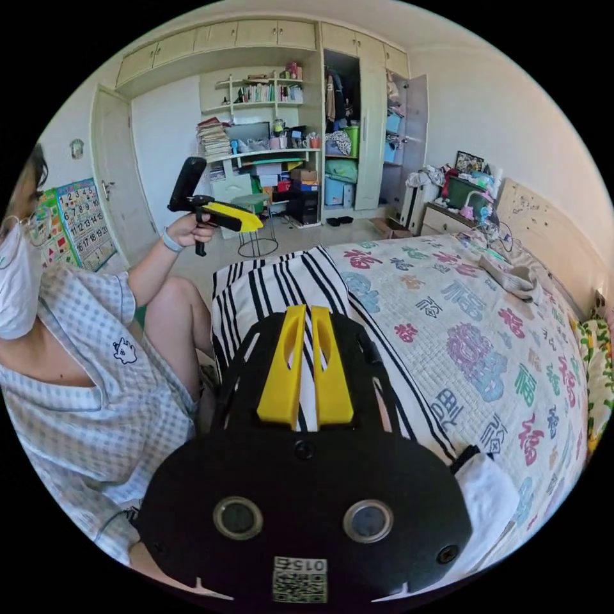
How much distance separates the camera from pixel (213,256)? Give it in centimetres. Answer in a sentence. The z-distance from the camera to pixel (213,256) is 150.0 cm.
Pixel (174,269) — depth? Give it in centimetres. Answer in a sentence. The distance between the lens and pixel (174,269) is 142.3 cm.
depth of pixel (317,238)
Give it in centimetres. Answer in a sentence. In this image, the depth of pixel (317,238) is roughly 166.2 cm.
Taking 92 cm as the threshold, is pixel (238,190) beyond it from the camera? Yes
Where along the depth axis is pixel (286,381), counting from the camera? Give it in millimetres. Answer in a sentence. Pixel (286,381) sits 71 mm from the camera.
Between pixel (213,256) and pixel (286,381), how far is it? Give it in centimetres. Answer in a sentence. distance from pixel (286,381) to pixel (213,256) is roughly 174.8 cm
